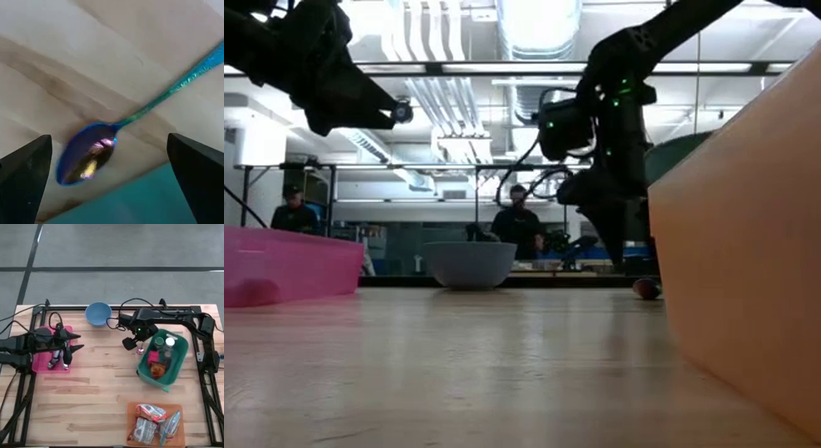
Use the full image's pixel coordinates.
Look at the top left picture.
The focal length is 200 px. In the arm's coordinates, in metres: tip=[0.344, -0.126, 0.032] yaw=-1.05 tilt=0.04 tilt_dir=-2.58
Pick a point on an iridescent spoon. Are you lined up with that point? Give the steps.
Iridescent spoon: pixel (159, 102)
Where the gripper would land: (109, 109)
Error right in the picture ≈ 0.037 m
Error up in the picture ≈ 0.006 m
Picture right, in the arm's axes = (cos(yaw), sin(yaw)) = (cos(-1.05), sin(-1.05)) = (0.498, -0.867)
Picture up, in the arm's axes = (-sin(yaw), cos(yaw)) = (0.867, 0.498)
Move = error right × picture right + error up × picture up = 0.037 × (0.498, -0.867) + 0.006 × (0.867, 0.498) = (0.024, -0.029) m
Target = tip + move = (0.344, -0.126) + (0.024, -0.029) = (0.368, -0.155) m
Length of the move = √(0.024² + (-0.029)²) = 0.038 m
Lined up (within 0.02 m)? 0.038 ≥ 0.02, so no
